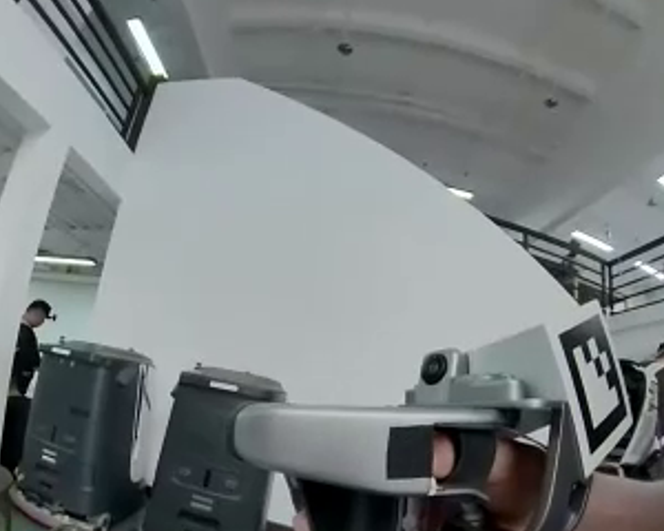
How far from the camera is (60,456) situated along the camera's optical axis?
1.061 m

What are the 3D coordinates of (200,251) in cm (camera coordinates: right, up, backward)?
(-92.3, 13.9, -235.7)

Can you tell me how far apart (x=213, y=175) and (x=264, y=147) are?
46.1 cm

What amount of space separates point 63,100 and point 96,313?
151.2cm

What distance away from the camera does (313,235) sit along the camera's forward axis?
2.497 m

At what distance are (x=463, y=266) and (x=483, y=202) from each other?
6.178m

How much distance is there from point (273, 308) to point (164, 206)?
118.7cm

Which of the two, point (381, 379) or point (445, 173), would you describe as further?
point (445, 173)

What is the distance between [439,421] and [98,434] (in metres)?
1.692

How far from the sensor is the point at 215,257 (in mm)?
2353

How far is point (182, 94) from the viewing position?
2.925 metres

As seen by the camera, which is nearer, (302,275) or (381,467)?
(381,467)

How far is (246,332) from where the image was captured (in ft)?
7.175

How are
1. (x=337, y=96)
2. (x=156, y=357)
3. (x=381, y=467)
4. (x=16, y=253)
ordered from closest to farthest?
(x=381, y=467)
(x=16, y=253)
(x=156, y=357)
(x=337, y=96)

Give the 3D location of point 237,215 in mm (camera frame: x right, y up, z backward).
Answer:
(-662, 385, -2489)

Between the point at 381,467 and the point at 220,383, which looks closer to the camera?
the point at 381,467

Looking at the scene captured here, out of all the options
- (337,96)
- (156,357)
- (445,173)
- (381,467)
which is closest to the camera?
(381,467)

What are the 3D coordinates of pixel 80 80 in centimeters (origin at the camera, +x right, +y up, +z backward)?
(-162.6, 151.3, -201.5)

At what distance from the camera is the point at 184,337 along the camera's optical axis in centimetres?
211.4

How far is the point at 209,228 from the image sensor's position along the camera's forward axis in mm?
2429

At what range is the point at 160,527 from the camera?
105.2cm

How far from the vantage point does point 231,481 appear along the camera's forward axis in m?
1.198

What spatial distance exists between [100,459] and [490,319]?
2640mm
